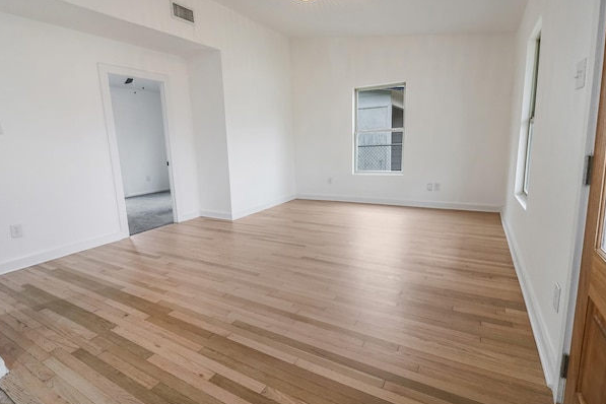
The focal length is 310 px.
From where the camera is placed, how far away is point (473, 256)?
3.16 m

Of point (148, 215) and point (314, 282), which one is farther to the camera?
point (148, 215)

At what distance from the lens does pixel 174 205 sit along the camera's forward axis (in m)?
4.80

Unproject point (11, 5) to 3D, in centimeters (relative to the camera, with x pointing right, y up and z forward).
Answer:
(-260, 175, 278)

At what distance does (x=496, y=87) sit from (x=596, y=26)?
412cm

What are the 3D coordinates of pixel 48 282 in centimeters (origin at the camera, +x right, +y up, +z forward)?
(-230, -73, 279)

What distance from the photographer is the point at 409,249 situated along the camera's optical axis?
11.1 feet

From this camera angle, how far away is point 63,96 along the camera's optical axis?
339 cm

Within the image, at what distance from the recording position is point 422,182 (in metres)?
5.40

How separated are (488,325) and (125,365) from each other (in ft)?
7.05

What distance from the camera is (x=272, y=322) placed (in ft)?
6.81

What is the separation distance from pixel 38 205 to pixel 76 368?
2391 mm

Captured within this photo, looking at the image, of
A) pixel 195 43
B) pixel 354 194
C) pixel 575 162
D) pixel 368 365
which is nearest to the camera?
pixel 575 162

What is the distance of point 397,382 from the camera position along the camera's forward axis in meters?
1.53

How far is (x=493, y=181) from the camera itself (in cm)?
490

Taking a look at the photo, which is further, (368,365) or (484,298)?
(484,298)

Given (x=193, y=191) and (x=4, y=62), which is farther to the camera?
(x=193, y=191)

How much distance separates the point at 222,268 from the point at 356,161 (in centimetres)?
378

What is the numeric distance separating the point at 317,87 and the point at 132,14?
3.38m

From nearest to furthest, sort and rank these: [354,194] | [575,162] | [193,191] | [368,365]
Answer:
[575,162] → [368,365] → [193,191] → [354,194]

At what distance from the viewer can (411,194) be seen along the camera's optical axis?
5523 millimetres

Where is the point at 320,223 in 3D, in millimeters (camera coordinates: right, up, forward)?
(247, -318, 4564)

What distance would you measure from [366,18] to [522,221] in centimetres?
334
